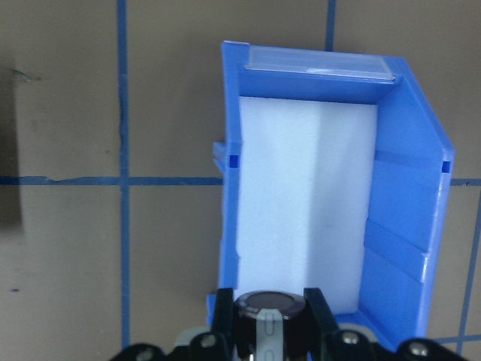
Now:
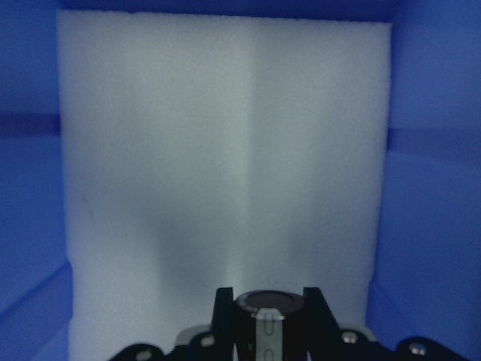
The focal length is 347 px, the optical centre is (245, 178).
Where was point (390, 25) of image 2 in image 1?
[377, 106]
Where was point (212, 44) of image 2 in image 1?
[297, 118]
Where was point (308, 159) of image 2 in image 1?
[340, 171]
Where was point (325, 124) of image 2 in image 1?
[348, 154]
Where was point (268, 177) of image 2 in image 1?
[321, 180]
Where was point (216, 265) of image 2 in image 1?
[295, 225]
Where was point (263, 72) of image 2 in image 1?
[320, 130]
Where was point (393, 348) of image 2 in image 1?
on the gripper
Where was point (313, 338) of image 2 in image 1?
on the gripper
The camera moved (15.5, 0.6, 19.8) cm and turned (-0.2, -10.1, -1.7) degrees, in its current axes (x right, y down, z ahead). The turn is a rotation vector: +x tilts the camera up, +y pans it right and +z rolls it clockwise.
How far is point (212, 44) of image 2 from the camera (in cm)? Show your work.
Same point in image 1: (297, 118)
Lens distortion: small
Without the rotation = (297, 118) rotated by (0.2, 10.1, 1.7) degrees = (364, 117)
Shift in x = 364 − 212 = 152 px
Pixels from centre = 364 − 245 = 119 px
Depth = (focal length × move right − pixels from centre × move ahead) / shift = (347 × 15.5 − 119 × 19.8) / 152 = (5378.5 − 2356.2) / 152 = 3022.3 / 152 = 19.9 cm
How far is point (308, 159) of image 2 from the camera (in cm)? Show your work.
Same point in image 1: (340, 171)
Lens distortion: small
Without the rotation = (340, 171) rotated by (0.2, 10.1, 1.7) degrees = (410, 173)
Shift in x = 410 − 308 = 102 px
Pixels from centre = 410 − 245 = 165 px
Depth = (focal length × move right − pixels from centre × move ahead) / shift = (347 × 15.5 − 165 × 19.8) / 102 = (5378.5 − 3267) / 102 = 2111.5 / 102 = 20.7 cm
